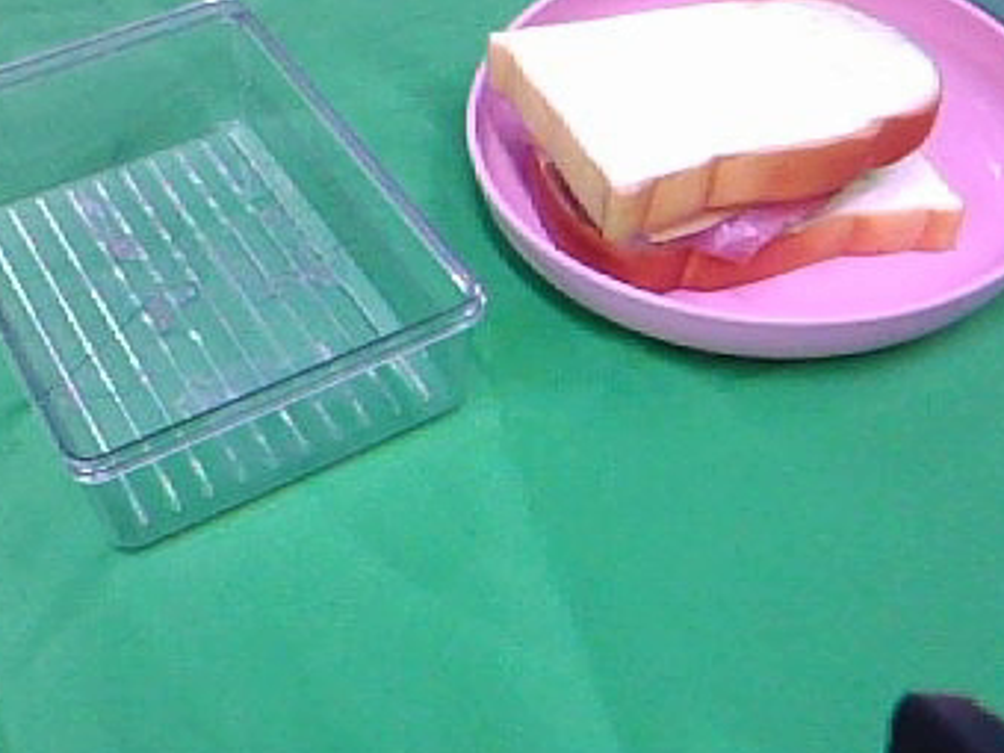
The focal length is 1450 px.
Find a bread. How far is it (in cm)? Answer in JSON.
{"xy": [674, 116], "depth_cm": 48.0}
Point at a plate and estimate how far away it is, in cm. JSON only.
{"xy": [1002, 146], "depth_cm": 52.6}
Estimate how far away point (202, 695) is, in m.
0.405
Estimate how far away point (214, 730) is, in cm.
39.8
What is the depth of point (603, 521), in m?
0.440
